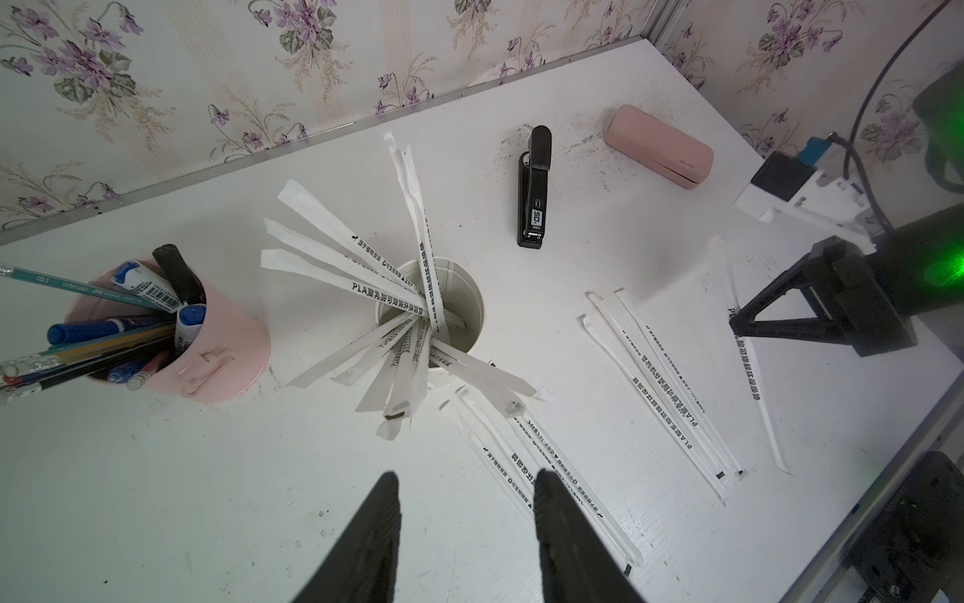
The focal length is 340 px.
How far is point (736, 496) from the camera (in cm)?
37.3
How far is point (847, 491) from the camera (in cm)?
39.3
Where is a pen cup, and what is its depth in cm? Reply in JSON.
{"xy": [219, 367], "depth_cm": 28.2}
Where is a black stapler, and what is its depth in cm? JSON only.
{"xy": [533, 172], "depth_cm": 44.0}
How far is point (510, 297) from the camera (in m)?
0.42
